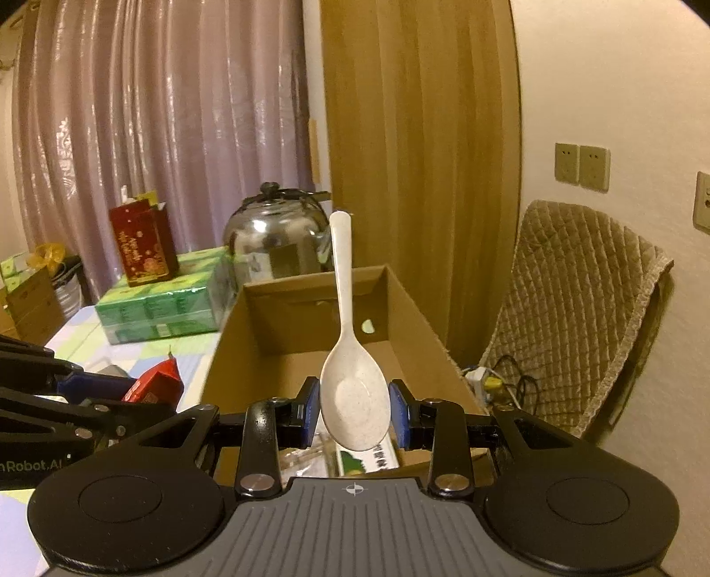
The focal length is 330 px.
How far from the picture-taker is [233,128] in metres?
1.283

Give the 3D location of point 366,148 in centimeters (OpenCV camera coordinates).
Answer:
(3.4, -34.0, 66.6)

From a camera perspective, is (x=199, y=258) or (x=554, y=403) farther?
(x=199, y=258)

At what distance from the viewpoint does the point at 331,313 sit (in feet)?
1.557

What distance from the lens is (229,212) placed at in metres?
1.456

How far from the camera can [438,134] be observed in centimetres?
67.3

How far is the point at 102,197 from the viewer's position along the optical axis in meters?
1.230

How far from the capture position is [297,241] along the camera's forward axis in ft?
1.945

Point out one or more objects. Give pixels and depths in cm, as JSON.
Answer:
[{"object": "white spoon", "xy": [353, 382], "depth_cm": 14.3}]

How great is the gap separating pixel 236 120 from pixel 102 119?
2.326 ft

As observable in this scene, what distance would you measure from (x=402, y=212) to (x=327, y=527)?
753mm

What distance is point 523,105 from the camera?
2.133 feet

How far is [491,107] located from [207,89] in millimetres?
1234

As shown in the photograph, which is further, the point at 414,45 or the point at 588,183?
the point at 414,45

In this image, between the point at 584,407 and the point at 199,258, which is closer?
the point at 584,407

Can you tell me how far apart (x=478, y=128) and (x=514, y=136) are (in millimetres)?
111

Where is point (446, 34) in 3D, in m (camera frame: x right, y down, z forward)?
(0.222, -0.627, 0.557)

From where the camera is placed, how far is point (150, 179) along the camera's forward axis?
1.268 metres
